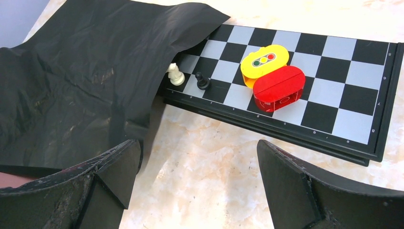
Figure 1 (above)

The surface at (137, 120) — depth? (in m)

By my estimate, the surface at (137, 120) is 0.309 metres from the camera.

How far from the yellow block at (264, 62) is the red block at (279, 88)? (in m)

The Euclidean distance from the red block at (279, 88) to the yellow block at (264, 62) measures 0.042 metres.

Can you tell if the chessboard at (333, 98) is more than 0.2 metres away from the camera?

yes

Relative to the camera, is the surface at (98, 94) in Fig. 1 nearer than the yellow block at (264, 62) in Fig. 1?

no

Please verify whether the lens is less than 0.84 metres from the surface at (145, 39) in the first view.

yes

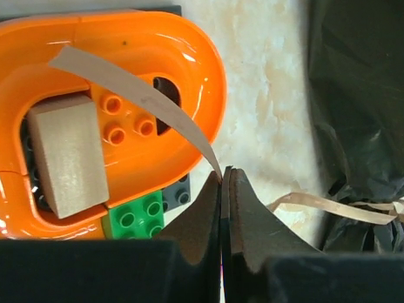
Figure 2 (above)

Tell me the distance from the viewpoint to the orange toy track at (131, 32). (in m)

By my estimate, the orange toy track at (131, 32) is 0.174 metres from the camera.

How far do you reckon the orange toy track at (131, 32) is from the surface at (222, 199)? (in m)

The surface at (222, 199) lies at a distance from the orange toy track at (131, 32) of about 0.098 metres.

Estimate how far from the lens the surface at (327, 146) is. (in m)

The surface at (327, 146) appears at a camera distance of 0.318 metres.

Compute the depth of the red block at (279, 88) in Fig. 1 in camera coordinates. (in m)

The scene depth at the red block at (279, 88) in Fig. 1 is 0.251 metres.

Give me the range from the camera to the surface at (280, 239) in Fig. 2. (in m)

The camera's distance to the surface at (280, 239) in Fig. 2 comes out to 0.087 metres.

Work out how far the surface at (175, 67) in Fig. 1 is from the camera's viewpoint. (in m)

The distance between the lens and the surface at (175, 67) in Fig. 1 is 0.310 metres.

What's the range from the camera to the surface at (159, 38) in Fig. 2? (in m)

The surface at (159, 38) in Fig. 2 has a depth from the camera of 0.185 metres.

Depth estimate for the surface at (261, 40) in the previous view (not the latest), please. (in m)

The depth of the surface at (261, 40) in the previous view (not the latest) is 0.322 metres.

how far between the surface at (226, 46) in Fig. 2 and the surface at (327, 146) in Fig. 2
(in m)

The actual distance between the surface at (226, 46) in Fig. 2 and the surface at (327, 146) in Fig. 2 is close to 0.135 metres.

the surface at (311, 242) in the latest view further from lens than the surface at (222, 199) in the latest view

yes

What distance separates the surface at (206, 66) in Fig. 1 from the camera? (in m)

The estimated depth of the surface at (206, 66) in Fig. 1 from the camera is 0.336 metres.

